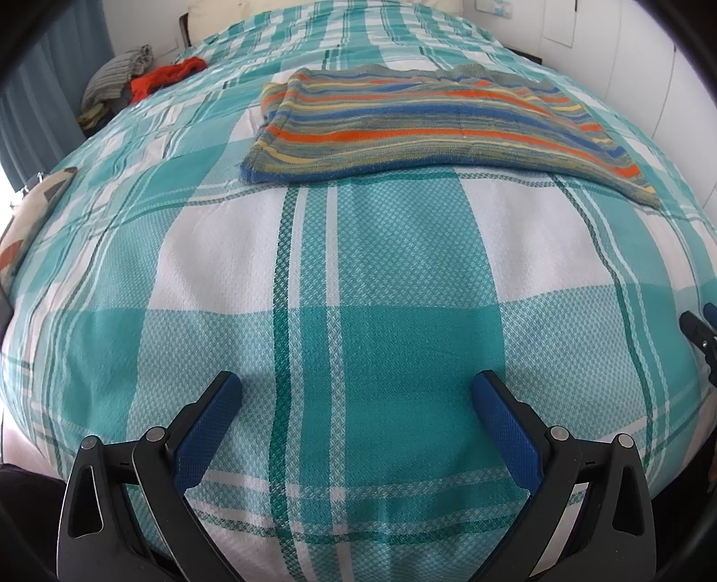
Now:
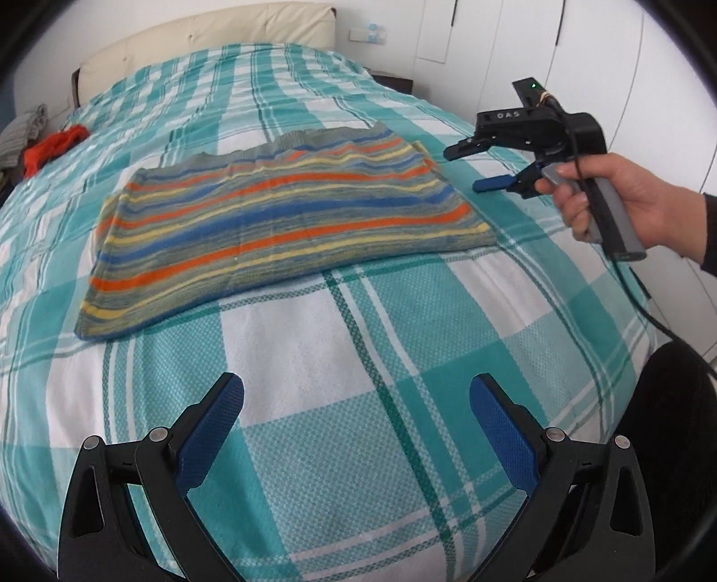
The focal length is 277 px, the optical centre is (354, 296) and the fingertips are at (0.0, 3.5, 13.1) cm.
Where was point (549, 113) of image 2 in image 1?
out of view
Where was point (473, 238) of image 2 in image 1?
[646, 195]
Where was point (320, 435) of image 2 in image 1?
[574, 319]
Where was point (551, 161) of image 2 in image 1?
out of view
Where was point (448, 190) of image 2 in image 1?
[621, 149]
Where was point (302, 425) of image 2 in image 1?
[561, 305]
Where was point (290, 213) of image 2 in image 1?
[506, 118]
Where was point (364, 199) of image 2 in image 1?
[562, 131]
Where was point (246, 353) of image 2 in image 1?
[500, 222]
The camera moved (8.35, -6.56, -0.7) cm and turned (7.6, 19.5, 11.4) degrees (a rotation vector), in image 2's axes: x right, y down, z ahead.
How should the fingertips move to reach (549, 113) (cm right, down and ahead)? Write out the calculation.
Match in image 1: out of view, so can't triangulate
Depth by eye ≈ 15.4 cm
Right of the camera ≈ 16.9 cm
Down from the camera ≈ -15.8 cm
Offset = (right, down, depth) − fingertips = (16.9, -15.8, 15.4) − (0.0, 3.5, 13.1) = (16.9, -19.3, 2.3) cm
Between the fingers? no
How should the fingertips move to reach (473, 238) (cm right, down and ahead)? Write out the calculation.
Match in image 1: (646, 195)
Lens distortion: too large to triangulate
Depth by eye ≈ 23.6 cm
Right of the camera ≈ 11.0 cm
Down from the camera ≈ -5.4 cm
Offset = (right, down, depth) − fingertips = (11.0, -5.4, 23.6) − (0.0, 3.5, 13.1) = (11.0, -8.9, 10.5) cm
Between the fingers? no
